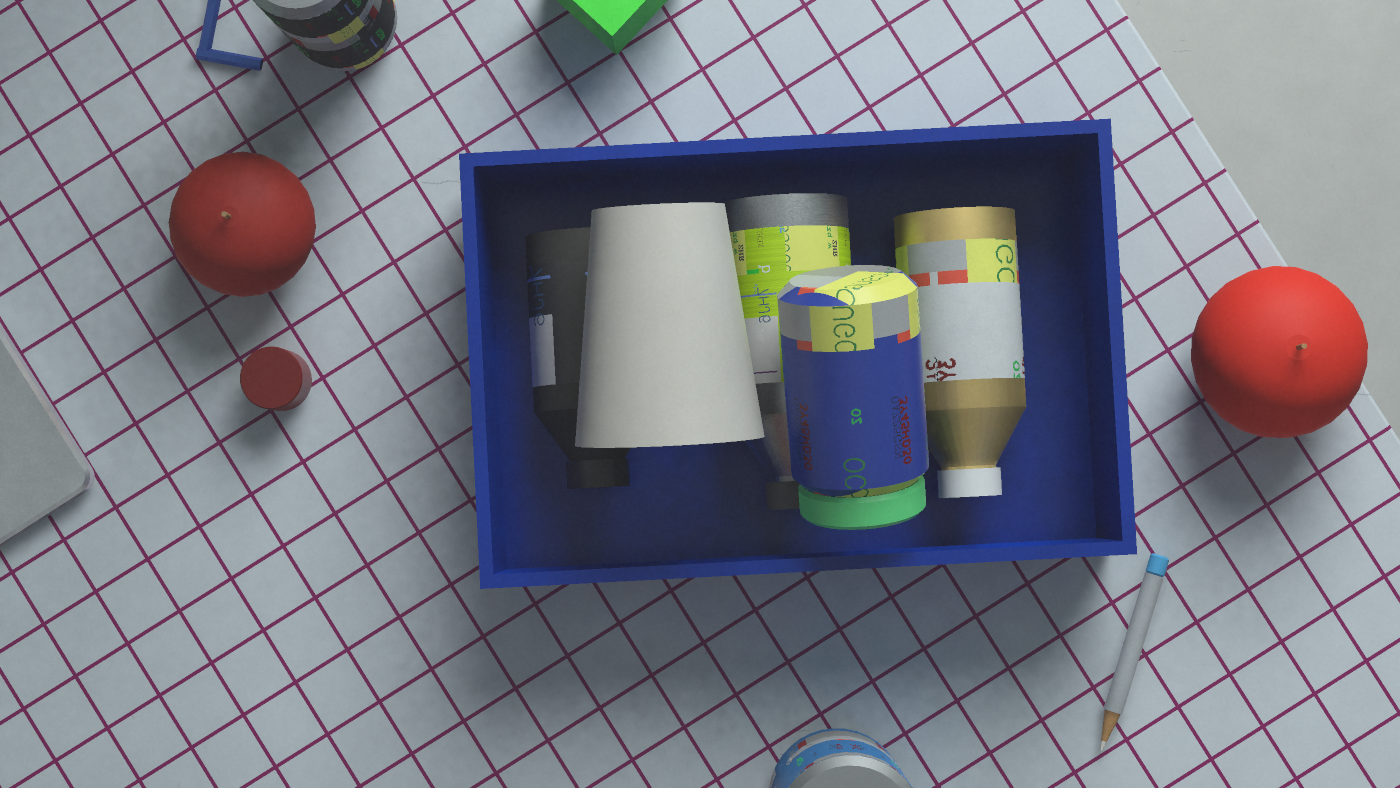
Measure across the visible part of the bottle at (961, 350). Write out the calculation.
Real span ≈ 13.5 cm
Edges: (953, 208), (970, 496)
Span in pixels = √((970 - 953)² + (496 - 208)²) = 289 px
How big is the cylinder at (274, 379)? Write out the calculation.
Real span ≈ 3.4 cm
Edges: (240, 379), (311, 379)
Span in pixels = 311 - 240 = 71 px
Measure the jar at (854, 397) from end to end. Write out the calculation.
Real span ≈ 11.6 cm
Edges: (845, 266), (863, 528)
Span in pixels = √((863 - 845)² + (528 - 266)²) = 263 px
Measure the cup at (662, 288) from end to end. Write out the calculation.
Real span ≈ 10.5 cm
Edges: (658, 204), (670, 445)
Span in pixels = √((670 - 658)² + (445 - 204)²) = 241 px
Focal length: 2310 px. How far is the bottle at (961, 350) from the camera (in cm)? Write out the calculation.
Distance = focal length × real span / span in pixels = 2310 × 13.5 / 289 = 107.9 cm
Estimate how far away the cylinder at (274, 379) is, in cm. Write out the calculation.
Distance = focal length × real span / span in pixels = 2310 × 3.4 / 71 = 110.6 cm
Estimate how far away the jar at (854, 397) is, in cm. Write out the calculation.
Distance = focal length × real span / span in pixels = 2310 × 11.6 / 263 = 101.9 cm
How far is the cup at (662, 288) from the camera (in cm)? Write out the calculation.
Distance = focal length × real span / span in pixels = 2310 × 10.5 / 241 = 100.6 cm
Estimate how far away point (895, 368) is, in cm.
100.8
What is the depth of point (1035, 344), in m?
1.129
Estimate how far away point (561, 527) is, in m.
1.127
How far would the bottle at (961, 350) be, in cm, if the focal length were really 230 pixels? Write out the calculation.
Distance = focal length × real span / span in pixels = 230 × 13.5 / 289 = 10.7 cm
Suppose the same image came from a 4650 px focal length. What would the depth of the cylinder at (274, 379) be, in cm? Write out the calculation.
Distance = focal length × real span / span in pixels = 4650 × 3.4 / 71 = 222.7 cm
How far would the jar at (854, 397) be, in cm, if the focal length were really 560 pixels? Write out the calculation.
Distance = focal length × real span / span in pixels = 560 × 11.6 / 263 = 24.7 cm
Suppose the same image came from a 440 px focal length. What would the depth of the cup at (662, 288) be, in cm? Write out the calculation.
Distance = focal length × real span / span in pixels = 440 × 10.5 / 241 = 19.2 cm
